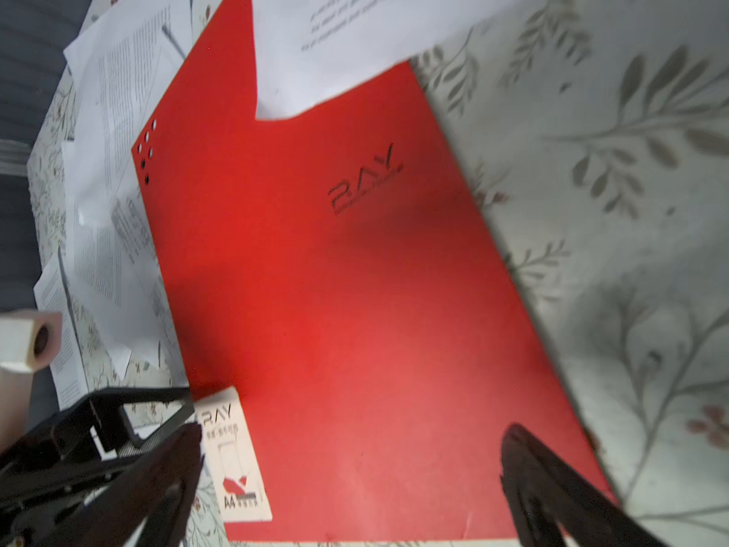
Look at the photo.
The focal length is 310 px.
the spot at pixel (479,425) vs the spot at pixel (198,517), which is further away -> The spot at pixel (198,517)
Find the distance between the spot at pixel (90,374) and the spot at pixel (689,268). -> 63.7 cm
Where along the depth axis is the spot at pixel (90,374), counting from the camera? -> 44.8 cm
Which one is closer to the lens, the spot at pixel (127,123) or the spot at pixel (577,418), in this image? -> The spot at pixel (577,418)
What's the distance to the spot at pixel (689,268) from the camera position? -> 9.7 cm
